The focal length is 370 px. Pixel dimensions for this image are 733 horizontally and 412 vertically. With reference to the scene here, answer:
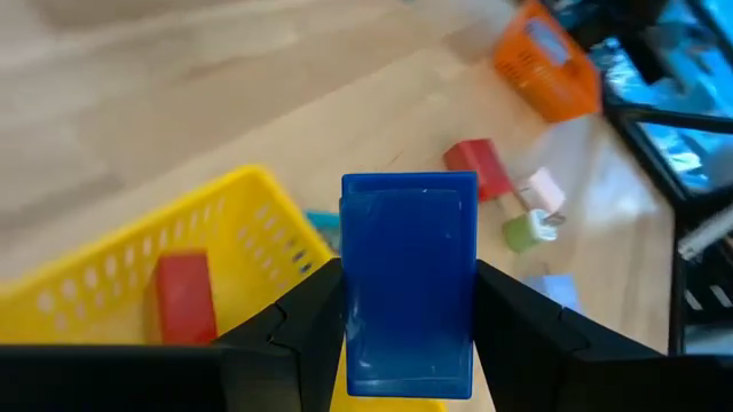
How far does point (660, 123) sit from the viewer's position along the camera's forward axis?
62.9 centimetres

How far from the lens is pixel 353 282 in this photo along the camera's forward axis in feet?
0.312

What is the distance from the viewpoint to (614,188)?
570 mm

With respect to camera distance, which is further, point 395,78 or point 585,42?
point 585,42

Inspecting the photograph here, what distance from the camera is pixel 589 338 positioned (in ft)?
0.202

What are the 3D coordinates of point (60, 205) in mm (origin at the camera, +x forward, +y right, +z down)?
(177, -150, -2)

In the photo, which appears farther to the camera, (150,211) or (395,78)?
(395,78)

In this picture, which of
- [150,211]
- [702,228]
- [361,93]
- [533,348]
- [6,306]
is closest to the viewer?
[533,348]

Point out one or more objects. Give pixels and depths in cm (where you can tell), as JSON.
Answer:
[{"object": "yellow tray", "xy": [136, 269]}, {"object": "blue block", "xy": [409, 280], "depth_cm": 9.4}]

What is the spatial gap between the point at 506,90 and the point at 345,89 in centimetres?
26.8

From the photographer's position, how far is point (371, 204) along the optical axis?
0.094 metres

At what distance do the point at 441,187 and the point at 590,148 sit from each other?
586 mm

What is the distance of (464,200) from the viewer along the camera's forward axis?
3.69 inches

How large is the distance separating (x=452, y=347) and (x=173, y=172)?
0.617ft

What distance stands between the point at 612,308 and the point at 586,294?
50 millimetres

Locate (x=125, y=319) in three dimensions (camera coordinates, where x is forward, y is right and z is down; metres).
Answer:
(0.173, -0.116, 0.052)

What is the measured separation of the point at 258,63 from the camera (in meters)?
0.275

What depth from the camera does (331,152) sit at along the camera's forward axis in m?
0.283
